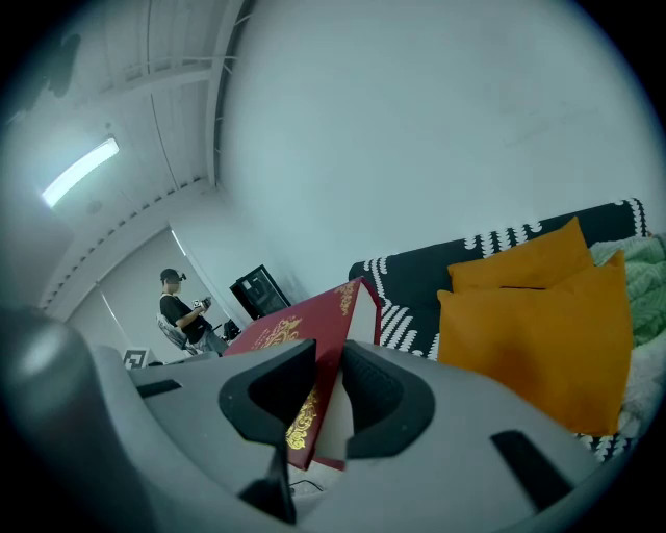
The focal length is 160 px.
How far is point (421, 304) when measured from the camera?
2.581 ft

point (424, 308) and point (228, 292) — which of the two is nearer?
point (424, 308)

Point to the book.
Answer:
(296,334)

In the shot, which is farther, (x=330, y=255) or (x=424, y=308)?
(x=330, y=255)

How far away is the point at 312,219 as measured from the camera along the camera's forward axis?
1205 mm

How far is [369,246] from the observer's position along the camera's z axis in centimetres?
98.0

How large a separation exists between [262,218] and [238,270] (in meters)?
1.063

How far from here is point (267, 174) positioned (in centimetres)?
124.7

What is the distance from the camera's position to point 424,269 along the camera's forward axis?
71.2 cm

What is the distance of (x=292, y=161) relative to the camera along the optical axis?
986 mm

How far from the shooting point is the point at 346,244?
111.8 centimetres

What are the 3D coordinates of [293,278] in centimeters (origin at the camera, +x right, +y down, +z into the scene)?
(-55.7, 19.2, 225.4)

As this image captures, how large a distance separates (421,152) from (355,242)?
0.651 m

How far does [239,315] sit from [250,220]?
5.022 ft

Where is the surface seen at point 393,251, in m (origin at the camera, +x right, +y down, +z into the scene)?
(0.359, -0.081, 0.878)

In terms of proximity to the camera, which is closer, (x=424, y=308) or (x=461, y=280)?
(x=461, y=280)

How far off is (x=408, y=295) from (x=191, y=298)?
114.20 inches

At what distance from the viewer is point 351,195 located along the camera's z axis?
85.6 cm
